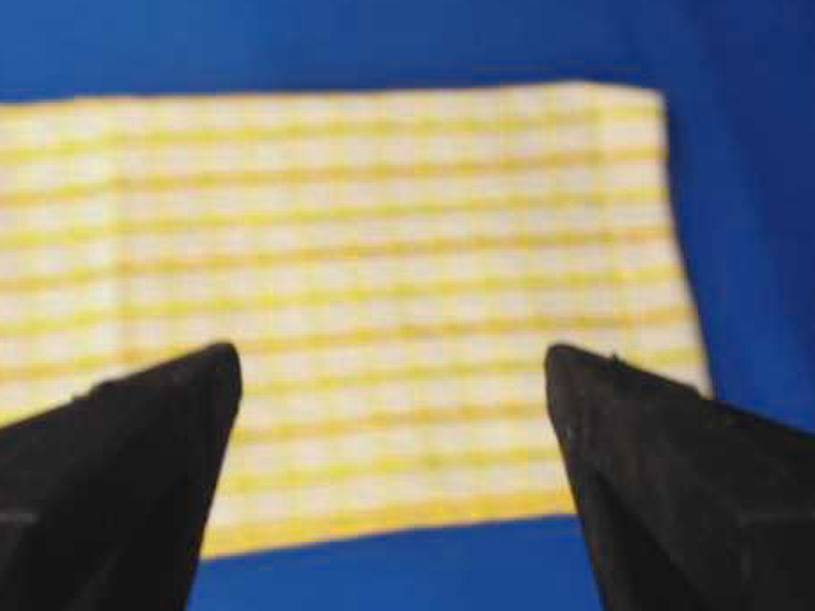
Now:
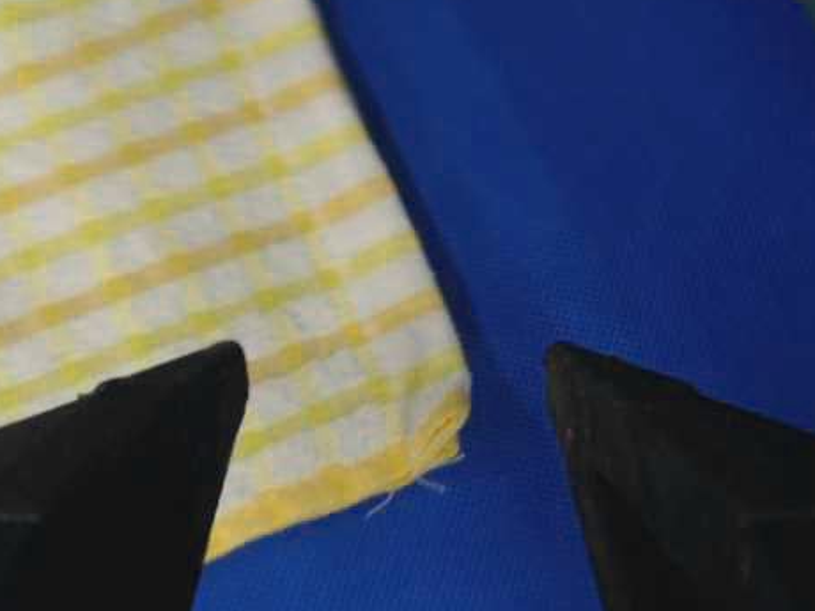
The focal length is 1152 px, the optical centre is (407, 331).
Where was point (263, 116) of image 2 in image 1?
[614, 242]
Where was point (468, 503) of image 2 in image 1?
hidden
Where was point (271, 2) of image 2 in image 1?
[638, 168]
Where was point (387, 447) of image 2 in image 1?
hidden
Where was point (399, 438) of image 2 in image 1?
hidden
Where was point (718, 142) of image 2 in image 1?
out of view
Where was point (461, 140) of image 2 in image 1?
[742, 298]
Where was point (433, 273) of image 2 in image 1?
[703, 380]
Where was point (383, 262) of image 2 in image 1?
[674, 363]
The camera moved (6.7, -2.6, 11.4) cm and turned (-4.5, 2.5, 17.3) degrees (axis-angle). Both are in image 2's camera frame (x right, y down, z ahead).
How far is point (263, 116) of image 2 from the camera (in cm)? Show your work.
Same point in image 1: (614, 242)
Lens distortion: small
With the camera's turn undone = (614, 242) rotated by (4.5, -2.5, -17.3) degrees = (516, 102)
Disparity in x = 516 - 263 = 253 px
Pixels from centre = 516 - 407 = 109 px
Depth = (focal length * move right - pixels from centre * move ahead) / disparity = (1152 * 6.7 - 109 * 11.4) / 253 = (7718.4 - 1242.6) / 253 = 6475.8 / 253 = 25.6 cm
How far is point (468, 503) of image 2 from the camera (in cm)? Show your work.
Same point in image 1: hidden, so can't triangulate
Depth: about 22.7 cm
